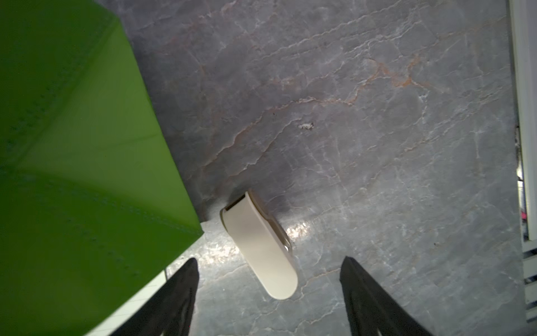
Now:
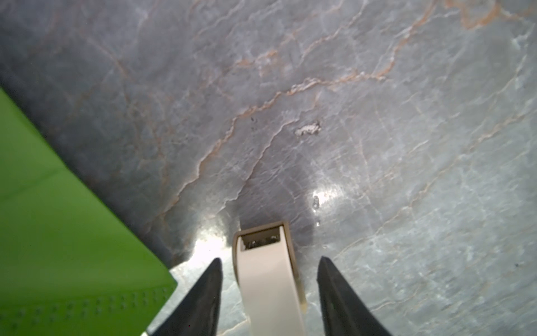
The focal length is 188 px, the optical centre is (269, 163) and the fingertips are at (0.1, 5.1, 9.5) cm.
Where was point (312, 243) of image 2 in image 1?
[300, 205]
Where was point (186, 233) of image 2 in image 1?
[215, 184]
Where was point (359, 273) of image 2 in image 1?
[330, 234]
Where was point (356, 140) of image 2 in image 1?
[333, 138]
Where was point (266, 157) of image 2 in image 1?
[278, 139]
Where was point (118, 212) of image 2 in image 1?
[173, 160]
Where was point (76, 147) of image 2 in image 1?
[159, 111]
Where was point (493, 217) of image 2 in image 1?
[416, 204]
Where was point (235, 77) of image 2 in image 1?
[268, 88]
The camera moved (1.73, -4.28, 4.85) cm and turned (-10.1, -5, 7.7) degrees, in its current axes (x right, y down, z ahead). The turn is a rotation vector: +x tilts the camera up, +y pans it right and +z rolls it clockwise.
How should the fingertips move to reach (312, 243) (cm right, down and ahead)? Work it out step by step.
In image 1: (300, 205)
Lens distortion: small
Without the rotation = (300, 205) rotated by (10.1, 5, -7.7) degrees = (319, 166)
Parallax in y = 166 - 243 = -77 px
Pixels from centre = 166 - 163 = 3 px
Depth = (focal length * move down - pixels from centre * move ahead) / parallax = (188 * (-4.28) - 3 * 4.85) / (-77) = (-804.64 - 14.55) / (-77) = -819.19 / (-77) = 10.6 cm
Right of the camera ~ 2.4 cm
Down from the camera ~ 4.2 cm
From the fingertips = (right, down, depth) - fingertips = (2.4, 4.2, 10.6) - (0.1, 5.1, 9.5) = (2.3, -0.9, 1.1) cm
Between the fingers? maybe
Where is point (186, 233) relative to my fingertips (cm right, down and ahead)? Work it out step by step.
In image 1: (215, 184)
Lens distortion: small
Without the rotation = (215, 184) rotated by (10.1, 5, -7.7) degrees = (234, 157)
Parallax in y = 157 - 233 = -76 px
Pixels from centre = 157 - 163 = -6 px
Depth = (focal length * move down - pixels from centre * move ahead) / parallax = (188 * (-4.28) - (-6) * 4.85) / (-76) = (-804.64 - (-29.1)) / (-76) = -775.54 / (-76) = 10.2 cm
Right of the camera ~ -4.5 cm
Down from the camera ~ 3.6 cm
From the fingertips = (right, down, depth) - fingertips = (-4.5, 3.6, 10.2) - (0.1, 5.1, 9.5) = (-4.6, -1.5, 0.7) cm
Between the fingers? maybe
